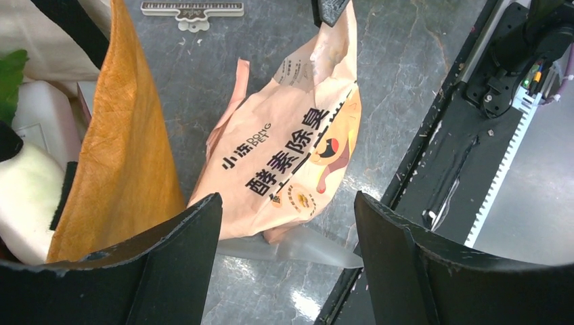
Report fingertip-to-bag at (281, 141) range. ~0.129 metres
